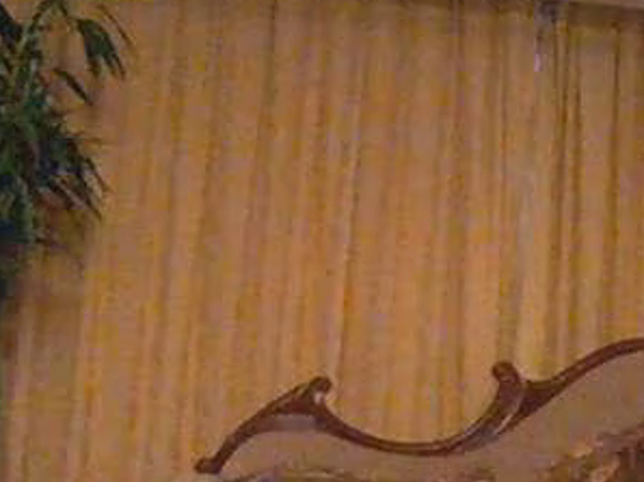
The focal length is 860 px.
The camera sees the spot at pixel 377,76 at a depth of 3.19 m.
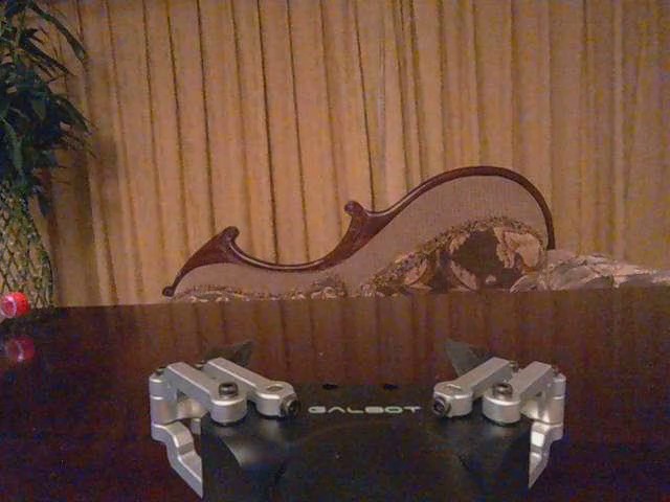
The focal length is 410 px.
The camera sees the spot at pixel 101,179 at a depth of 2.45 m.
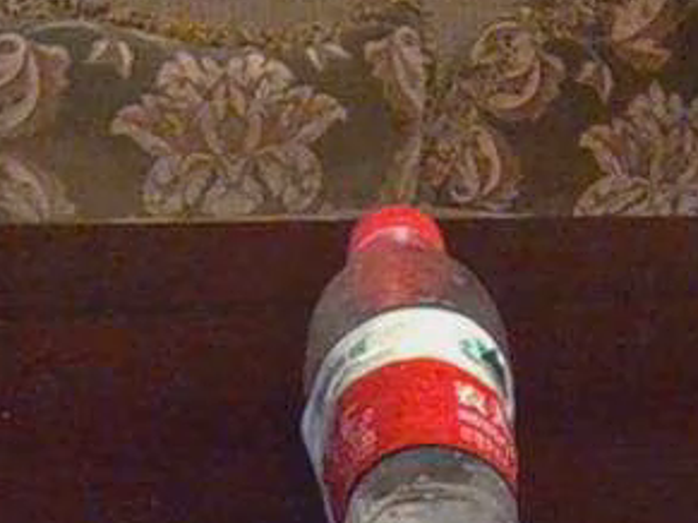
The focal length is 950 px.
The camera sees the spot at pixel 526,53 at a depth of 1.37 m.
